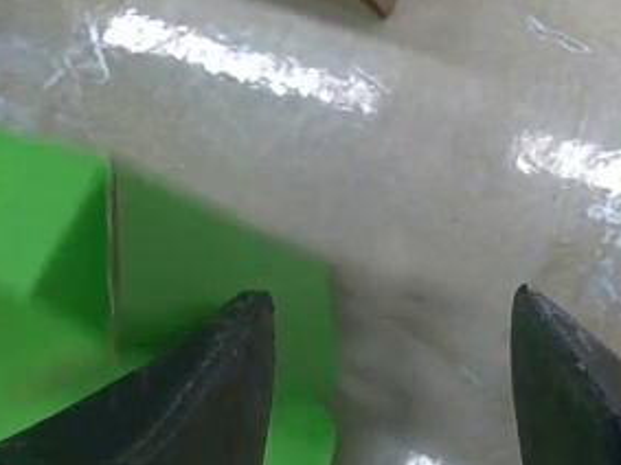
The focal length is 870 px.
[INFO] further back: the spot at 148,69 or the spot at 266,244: spot at 148,69
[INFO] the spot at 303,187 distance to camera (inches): 8.7
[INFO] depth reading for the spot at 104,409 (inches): 3.7
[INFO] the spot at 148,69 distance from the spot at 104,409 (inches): 6.1
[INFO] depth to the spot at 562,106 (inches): 7.9
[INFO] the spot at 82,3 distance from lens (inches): 9.5
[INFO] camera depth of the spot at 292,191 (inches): 8.7
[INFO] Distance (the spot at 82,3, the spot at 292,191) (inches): 3.2
